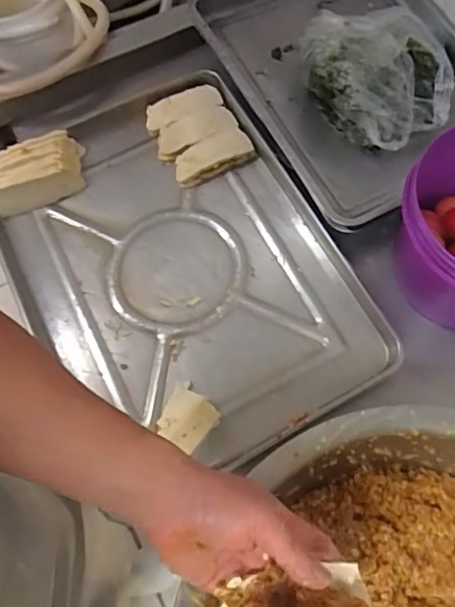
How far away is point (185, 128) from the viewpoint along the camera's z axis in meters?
0.85

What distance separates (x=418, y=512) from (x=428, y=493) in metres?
0.03

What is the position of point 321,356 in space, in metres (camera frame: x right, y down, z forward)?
(0.125, 0.068, 0.715)

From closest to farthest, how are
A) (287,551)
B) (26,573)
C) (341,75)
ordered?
(287,551), (26,573), (341,75)

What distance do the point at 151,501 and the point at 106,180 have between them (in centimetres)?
55.3

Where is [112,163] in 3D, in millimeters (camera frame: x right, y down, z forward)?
(-173, -214, 852)

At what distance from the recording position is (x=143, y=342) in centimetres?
75.4

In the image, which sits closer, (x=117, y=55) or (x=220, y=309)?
(x=220, y=309)

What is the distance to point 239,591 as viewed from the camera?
0.44 meters

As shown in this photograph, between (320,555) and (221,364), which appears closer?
(320,555)

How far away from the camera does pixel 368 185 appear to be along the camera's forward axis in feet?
2.59

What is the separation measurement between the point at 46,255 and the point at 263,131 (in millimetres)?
358

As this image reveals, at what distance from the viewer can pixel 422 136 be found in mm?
792

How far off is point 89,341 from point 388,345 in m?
0.39

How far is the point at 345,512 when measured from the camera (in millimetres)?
591

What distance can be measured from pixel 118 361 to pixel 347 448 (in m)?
0.32

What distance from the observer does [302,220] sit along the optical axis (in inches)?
30.77

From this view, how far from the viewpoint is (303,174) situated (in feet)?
2.47

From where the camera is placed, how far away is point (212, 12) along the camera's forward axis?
0.84m

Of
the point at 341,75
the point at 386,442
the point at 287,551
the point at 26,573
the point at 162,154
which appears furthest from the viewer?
the point at 162,154

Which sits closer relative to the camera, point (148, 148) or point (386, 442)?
point (386, 442)

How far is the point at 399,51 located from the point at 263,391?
1.681ft

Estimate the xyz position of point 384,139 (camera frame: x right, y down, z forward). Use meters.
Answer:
(0.232, -0.243, 0.783)
